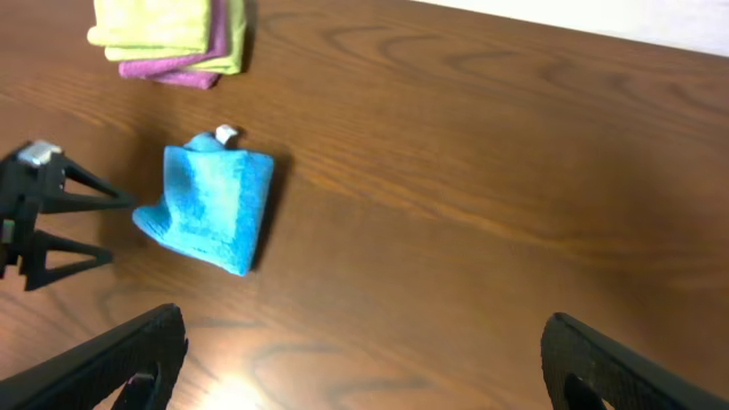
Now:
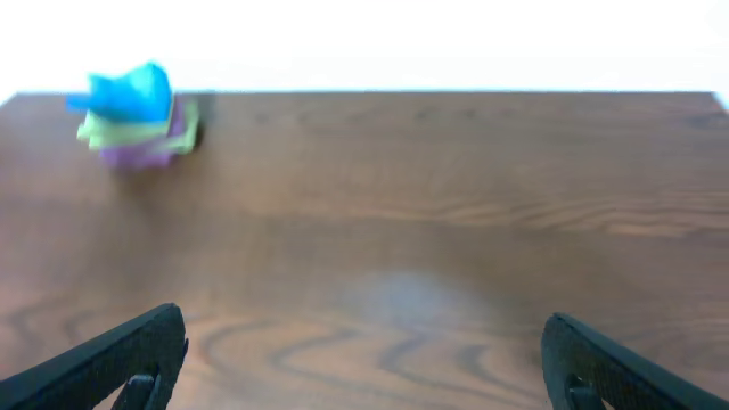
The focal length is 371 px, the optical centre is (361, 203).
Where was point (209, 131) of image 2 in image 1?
[259, 43]
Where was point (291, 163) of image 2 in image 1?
[365, 118]
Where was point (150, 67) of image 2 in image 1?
out of view
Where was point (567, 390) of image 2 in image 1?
on the gripper
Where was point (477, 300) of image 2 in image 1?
hidden
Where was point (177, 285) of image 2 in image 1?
[221, 272]
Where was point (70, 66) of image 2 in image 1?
out of view
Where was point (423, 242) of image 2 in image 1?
[526, 276]
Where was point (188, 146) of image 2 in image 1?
[234, 66]
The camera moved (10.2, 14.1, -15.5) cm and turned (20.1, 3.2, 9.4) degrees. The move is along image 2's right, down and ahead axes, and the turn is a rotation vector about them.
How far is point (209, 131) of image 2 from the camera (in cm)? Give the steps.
Match in image 1: (259, 43)
Lens distortion: small
With the camera's turn undone = (259, 43) rotated by (-20.1, -3.2, -9.4) degrees = (232, 199)
Shift in y = 199 - 131 = 68 px
Pixels from centre = 199 - 203 = -4 px
Depth = (focal length * move down - pixels from centre * move ahead) / shift = (371 * 14.1 - (-4) * (-15.5)) / 68 = (5231.1 - 62) / 68 = 5169.1 / 68 = 76.0 cm
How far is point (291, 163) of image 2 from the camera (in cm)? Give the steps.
Match in image 1: (365, 118)
Lens distortion: small
With the camera's turn undone = (365, 118) rotated by (-20.1, -3.2, -9.4) degrees = (341, 251)
Shift in y = 251 - 163 = 88 px
Pixels from centre = 251 - 203 = 48 px
Depth = (focal length * move down - pixels from centre * move ahead) / shift = (371 * 14.1 - 48 * (-15.5)) / 88 = (5231.1 - (-744)) / 88 = 5975.1 / 88 = 67.9 cm
